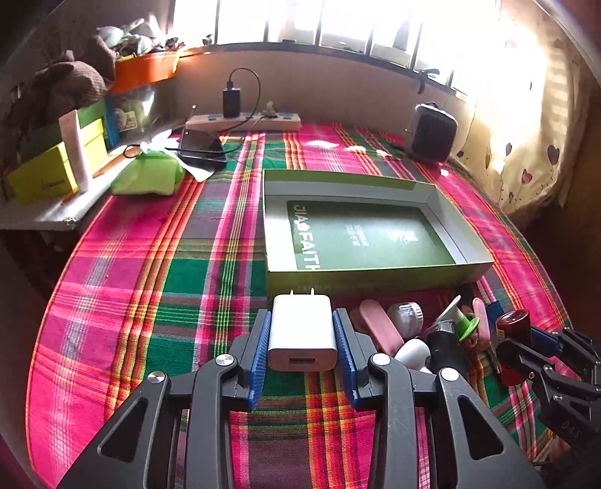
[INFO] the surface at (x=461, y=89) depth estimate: 46.0 centimeters
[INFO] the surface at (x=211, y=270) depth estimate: 18.9 centimeters
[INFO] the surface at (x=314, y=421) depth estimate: 11.8 centimeters
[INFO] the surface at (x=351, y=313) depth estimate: 17.1 centimeters
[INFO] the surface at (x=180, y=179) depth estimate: 25.5 centimeters
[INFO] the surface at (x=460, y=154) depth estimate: 57.2 centimeters
